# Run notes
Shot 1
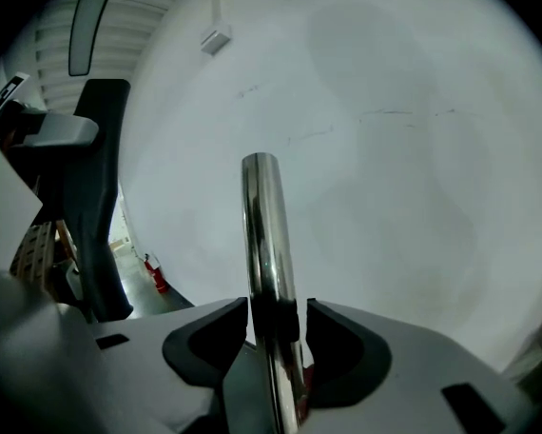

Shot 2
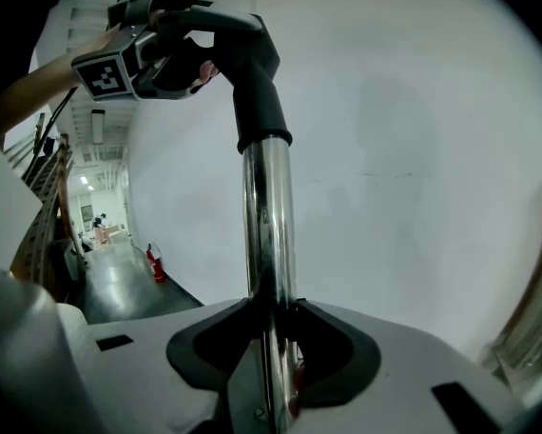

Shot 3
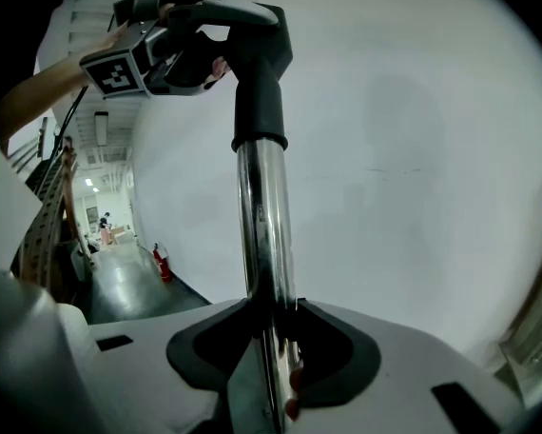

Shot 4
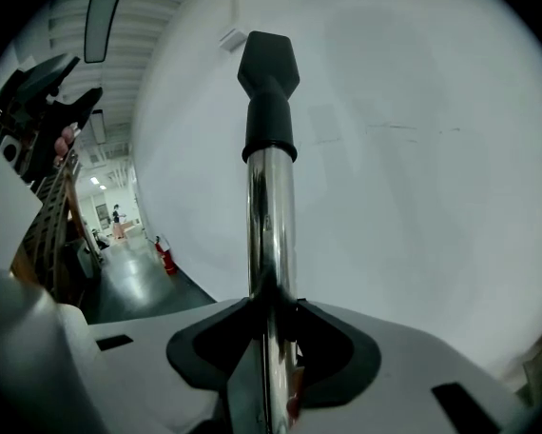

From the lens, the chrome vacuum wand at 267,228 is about 10.5 centimetres away.
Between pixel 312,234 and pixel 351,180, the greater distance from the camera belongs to pixel 312,234.
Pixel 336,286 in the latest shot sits 32.0 centimetres from the camera.
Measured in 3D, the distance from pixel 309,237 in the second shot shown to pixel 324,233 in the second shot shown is 5.0 centimetres.
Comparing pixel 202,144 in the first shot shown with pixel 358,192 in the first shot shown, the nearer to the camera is pixel 358,192 in the first shot shown.
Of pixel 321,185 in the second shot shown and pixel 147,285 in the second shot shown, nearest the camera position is pixel 321,185 in the second shot shown.
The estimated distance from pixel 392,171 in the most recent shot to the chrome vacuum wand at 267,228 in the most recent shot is 24.6 centimetres.
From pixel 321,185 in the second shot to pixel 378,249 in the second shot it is 23.6 centimetres.
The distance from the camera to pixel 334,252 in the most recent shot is 30.5 centimetres.
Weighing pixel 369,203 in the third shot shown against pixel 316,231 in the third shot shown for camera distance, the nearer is pixel 369,203 in the third shot shown.
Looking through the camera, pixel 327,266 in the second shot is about 41.8 centimetres away.
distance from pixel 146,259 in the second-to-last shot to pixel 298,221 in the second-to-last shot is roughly 239.4 centimetres
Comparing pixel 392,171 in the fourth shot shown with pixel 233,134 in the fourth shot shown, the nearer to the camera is pixel 392,171 in the fourth shot shown.
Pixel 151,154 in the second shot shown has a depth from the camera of 104.7 centimetres.
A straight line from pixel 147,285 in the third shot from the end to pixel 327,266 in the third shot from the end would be 185.5 centimetres long.
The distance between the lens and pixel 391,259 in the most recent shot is 22.8 centimetres.
